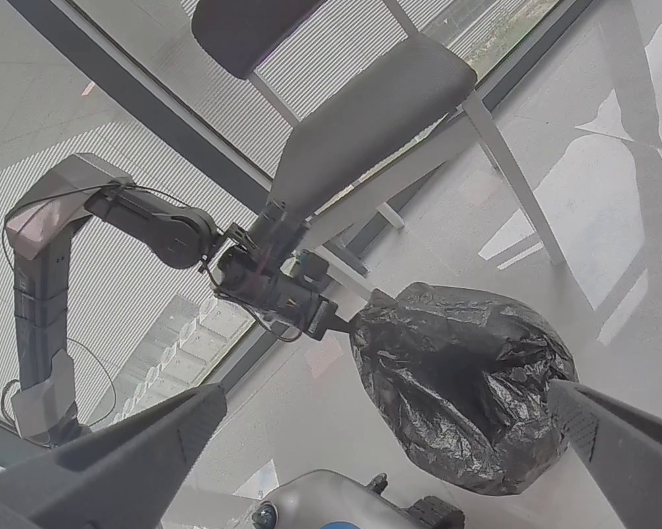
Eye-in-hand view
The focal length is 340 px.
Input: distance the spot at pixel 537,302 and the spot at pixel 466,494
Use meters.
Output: That's roughly 0.373 m.
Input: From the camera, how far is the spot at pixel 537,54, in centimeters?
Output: Somewhere near 88.4 cm.
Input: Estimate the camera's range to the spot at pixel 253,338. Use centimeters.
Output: Roughly 114.8 cm from the viewpoint.
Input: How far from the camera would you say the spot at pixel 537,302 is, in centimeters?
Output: About 58.0 cm from the camera.
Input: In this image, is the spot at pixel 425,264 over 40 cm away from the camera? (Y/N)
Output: Y
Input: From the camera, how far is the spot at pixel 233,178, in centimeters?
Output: It's roughly 77.2 cm from the lens.
